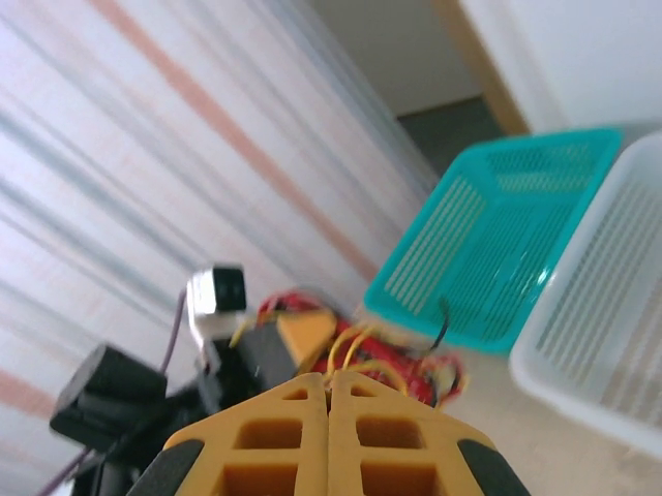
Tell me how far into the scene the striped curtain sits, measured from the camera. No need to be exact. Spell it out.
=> Sixty-five centimetres.
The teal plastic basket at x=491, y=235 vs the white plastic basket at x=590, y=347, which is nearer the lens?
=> The white plastic basket.
